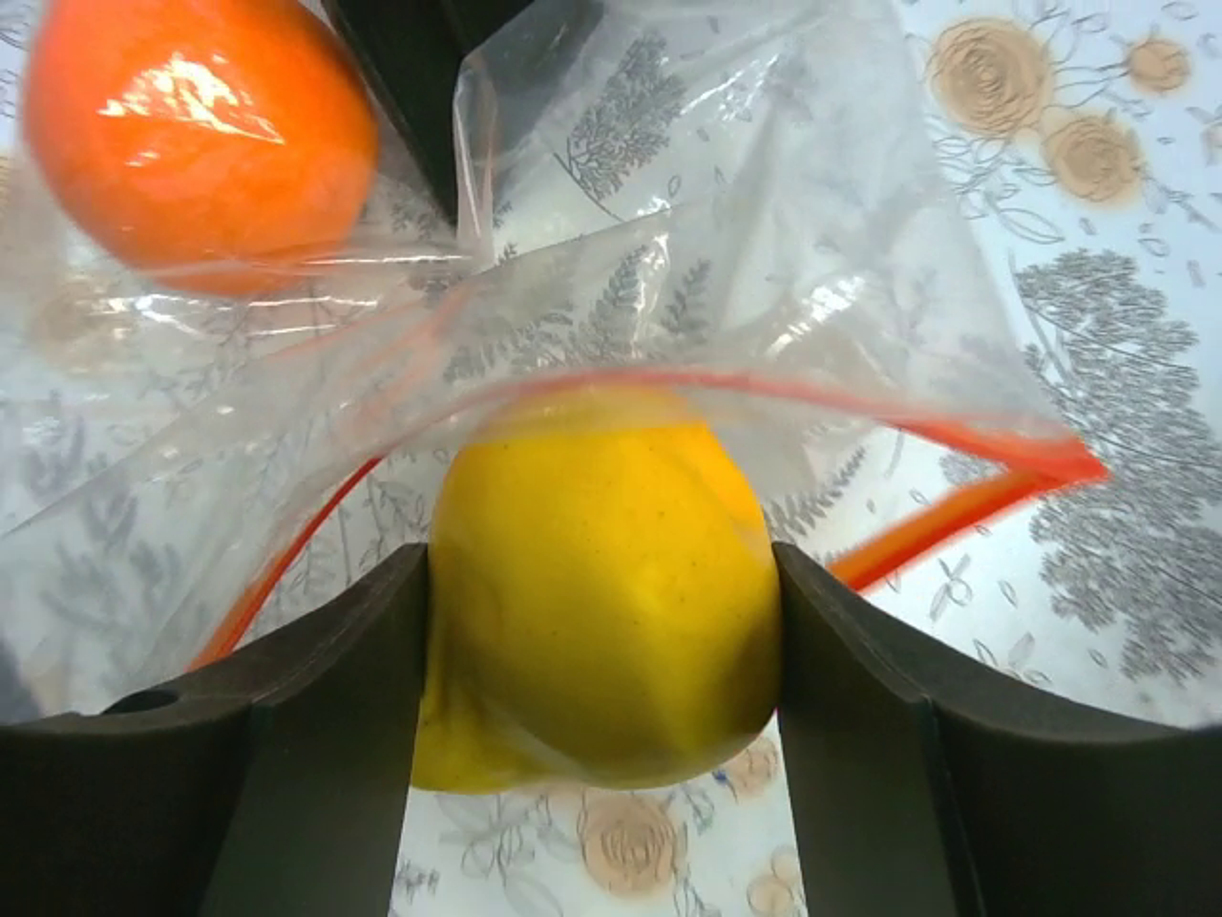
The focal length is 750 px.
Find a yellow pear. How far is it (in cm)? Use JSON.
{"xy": [604, 639], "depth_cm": 11.2}
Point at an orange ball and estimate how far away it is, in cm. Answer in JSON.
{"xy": [201, 132], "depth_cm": 15.3}
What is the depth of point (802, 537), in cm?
21.7
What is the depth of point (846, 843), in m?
0.094
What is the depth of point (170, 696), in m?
0.076
